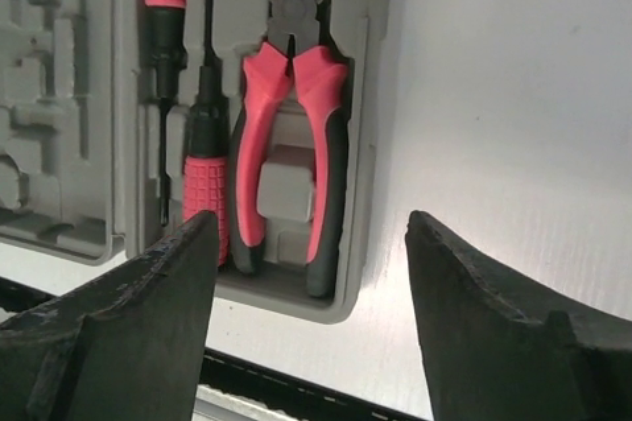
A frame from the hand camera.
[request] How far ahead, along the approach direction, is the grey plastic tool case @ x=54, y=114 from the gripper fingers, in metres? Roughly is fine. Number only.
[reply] 0.12
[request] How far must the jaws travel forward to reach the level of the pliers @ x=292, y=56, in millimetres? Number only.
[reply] 91
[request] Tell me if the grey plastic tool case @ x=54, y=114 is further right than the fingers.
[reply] No.
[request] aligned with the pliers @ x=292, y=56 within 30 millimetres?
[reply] Yes.
